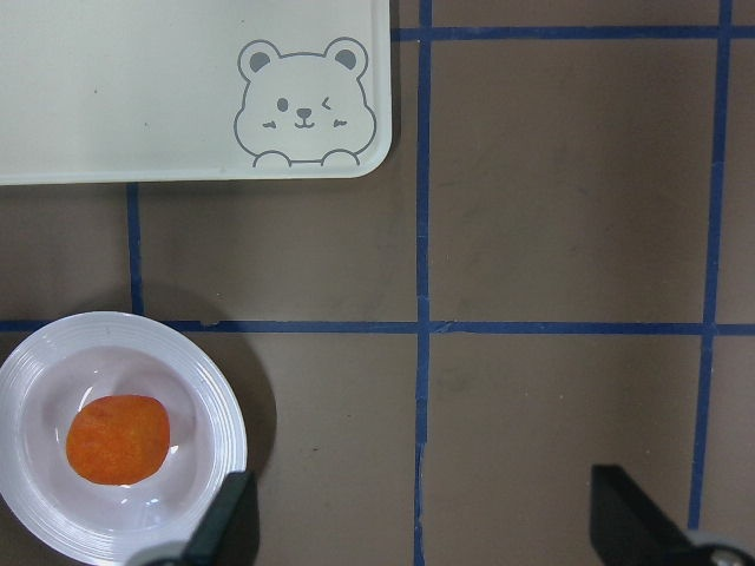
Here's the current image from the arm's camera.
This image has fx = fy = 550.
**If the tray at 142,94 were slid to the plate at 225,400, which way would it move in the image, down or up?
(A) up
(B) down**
B

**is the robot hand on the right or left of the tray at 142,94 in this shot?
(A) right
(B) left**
A

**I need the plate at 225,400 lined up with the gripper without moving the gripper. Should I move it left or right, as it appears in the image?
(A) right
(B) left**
A

